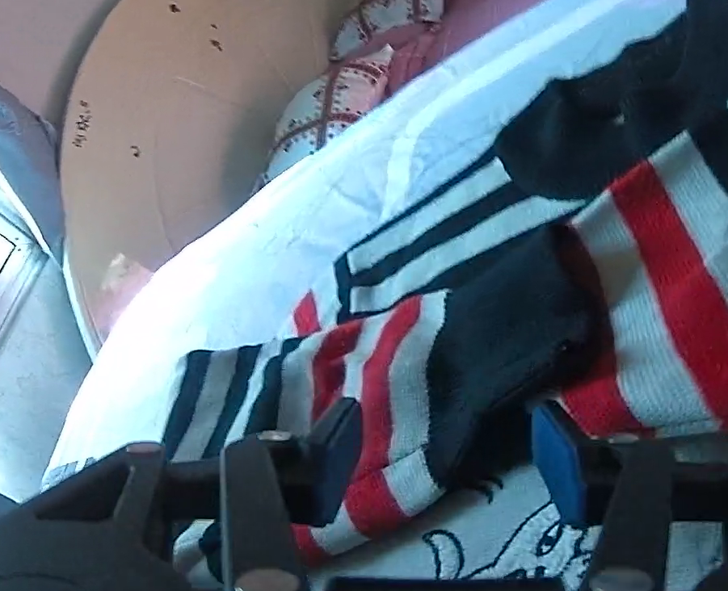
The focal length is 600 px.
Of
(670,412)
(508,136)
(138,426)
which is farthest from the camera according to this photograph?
(138,426)

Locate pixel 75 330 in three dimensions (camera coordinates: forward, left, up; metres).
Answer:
(1.150, 0.604, -0.075)

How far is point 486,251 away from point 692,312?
13.0 centimetres

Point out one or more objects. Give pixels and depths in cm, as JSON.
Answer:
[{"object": "black cuff", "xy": [495, 337], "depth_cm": 21.1}]

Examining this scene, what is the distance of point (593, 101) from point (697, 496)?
0.777ft

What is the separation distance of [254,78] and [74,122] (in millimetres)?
560

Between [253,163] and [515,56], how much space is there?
3.906 feet

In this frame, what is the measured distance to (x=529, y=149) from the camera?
28.3 centimetres

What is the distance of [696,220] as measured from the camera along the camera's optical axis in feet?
0.58

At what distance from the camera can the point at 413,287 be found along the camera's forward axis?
303mm

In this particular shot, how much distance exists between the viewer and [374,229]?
38.3cm

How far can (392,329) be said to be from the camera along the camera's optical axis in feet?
0.86

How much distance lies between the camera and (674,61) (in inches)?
9.22

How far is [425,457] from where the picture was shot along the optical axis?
0.685 ft

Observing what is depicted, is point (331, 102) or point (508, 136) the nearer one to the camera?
point (508, 136)

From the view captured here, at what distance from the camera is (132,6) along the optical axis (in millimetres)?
1344

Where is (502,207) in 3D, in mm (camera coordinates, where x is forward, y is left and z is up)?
(284, -67, 43)
